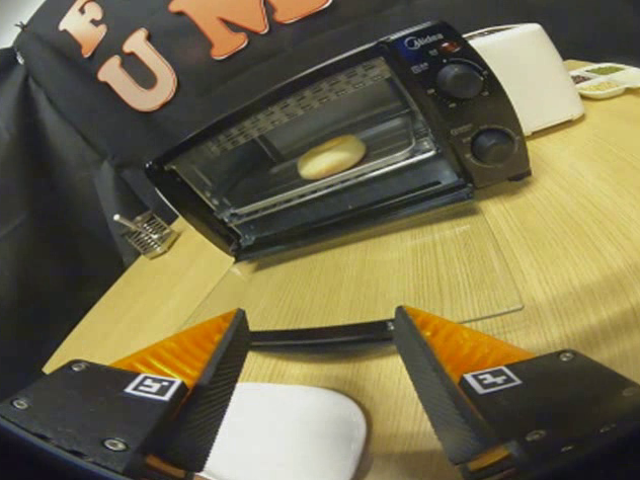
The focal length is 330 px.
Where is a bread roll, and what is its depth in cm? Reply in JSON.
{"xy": [333, 157], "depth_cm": 32.9}
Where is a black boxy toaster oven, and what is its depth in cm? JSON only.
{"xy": [410, 96], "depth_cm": 23.1}
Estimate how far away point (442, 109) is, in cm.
23.2
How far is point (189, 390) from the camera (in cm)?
7.4
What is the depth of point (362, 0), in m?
0.608
